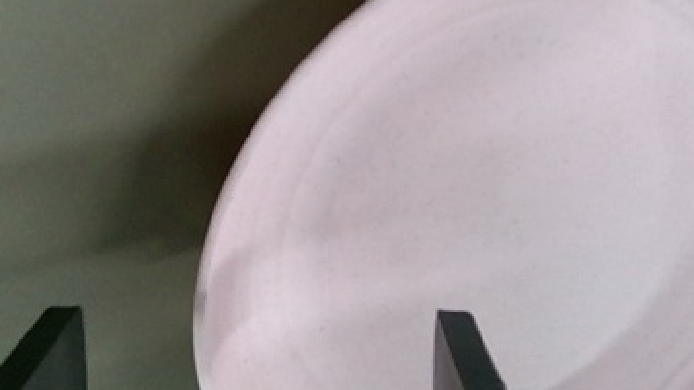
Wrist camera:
how far do my fingers have to go to hit the pink plate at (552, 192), each way
Answer in mm. -> 84 mm right, then 25 mm up, then 61 mm forward
